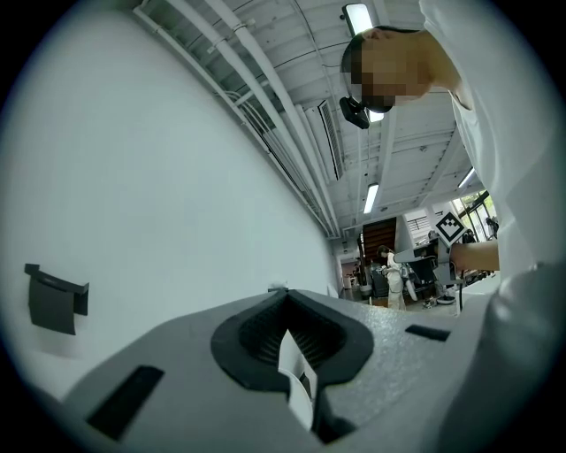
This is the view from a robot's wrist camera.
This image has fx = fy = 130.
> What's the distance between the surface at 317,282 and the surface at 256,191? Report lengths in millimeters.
It comes to 1913 mm.
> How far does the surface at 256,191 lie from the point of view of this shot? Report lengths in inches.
About 45.6 in.
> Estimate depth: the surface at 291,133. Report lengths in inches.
It's roughly 51.8 in from the lens.
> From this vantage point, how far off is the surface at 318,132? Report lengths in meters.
Roughly 1.358 m.
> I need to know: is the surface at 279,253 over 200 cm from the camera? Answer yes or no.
no
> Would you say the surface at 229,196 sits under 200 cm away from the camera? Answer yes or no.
yes
